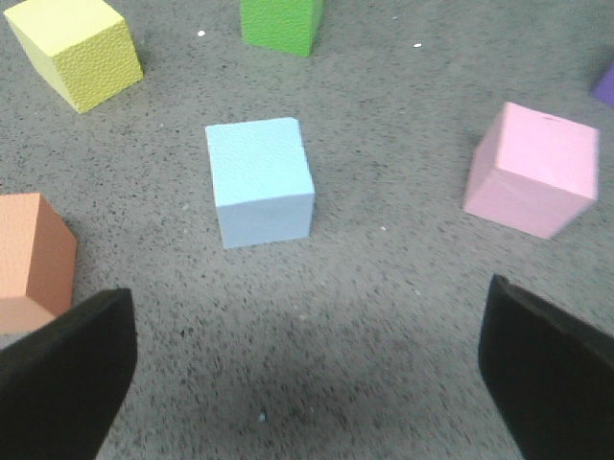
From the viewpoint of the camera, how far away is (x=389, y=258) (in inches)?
12.94

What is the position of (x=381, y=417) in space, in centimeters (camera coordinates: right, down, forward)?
(4.3, 12.3, 27.8)

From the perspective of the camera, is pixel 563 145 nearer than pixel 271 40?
Yes

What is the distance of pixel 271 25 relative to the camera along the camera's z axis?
1.304 feet

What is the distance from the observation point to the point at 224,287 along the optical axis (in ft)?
1.015

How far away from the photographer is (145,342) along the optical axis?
289mm

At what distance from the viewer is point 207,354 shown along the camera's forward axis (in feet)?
0.945

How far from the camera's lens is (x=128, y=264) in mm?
312

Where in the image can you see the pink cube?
(534, 172)

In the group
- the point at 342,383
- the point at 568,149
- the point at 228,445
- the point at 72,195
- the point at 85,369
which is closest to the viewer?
the point at 85,369

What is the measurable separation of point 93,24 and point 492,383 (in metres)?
0.346

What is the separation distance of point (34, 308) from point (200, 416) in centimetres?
10.9

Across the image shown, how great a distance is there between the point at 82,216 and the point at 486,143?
292mm

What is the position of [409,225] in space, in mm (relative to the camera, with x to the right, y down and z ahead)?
(74, 12, 343)

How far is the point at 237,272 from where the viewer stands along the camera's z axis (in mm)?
315

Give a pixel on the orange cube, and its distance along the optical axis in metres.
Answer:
(34, 260), 0.250 metres

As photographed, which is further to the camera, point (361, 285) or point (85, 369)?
point (361, 285)

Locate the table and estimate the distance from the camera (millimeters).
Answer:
(384, 288), 317 millimeters

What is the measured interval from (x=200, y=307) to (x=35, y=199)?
113mm

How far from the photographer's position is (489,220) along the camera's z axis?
0.349 meters
